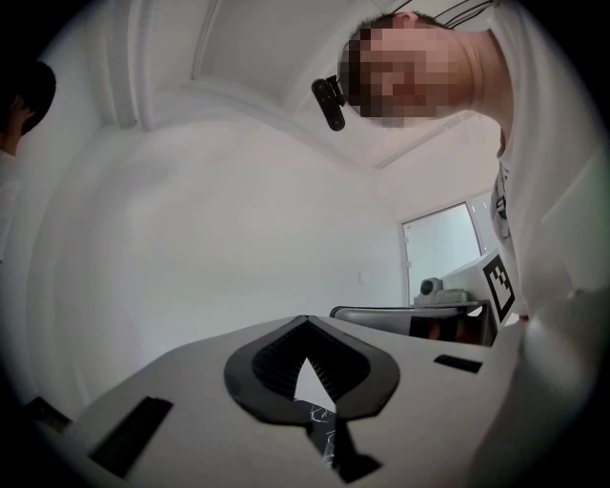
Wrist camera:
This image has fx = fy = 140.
<question>In this image, is the spot at (x=400, y=290) over 300 centimetres away from the camera? (Y/N)</question>
<answer>N</answer>
<question>Please determine how far apart the spot at (x=342, y=246) and the spot at (x=334, y=233) are. (Unit: cm)</question>
<answer>approx. 12.2 centimetres</answer>
<question>What is the depth value of the spot at (x=334, y=233)? (Unit: cm)</question>
<answer>approx. 105.4 centimetres</answer>
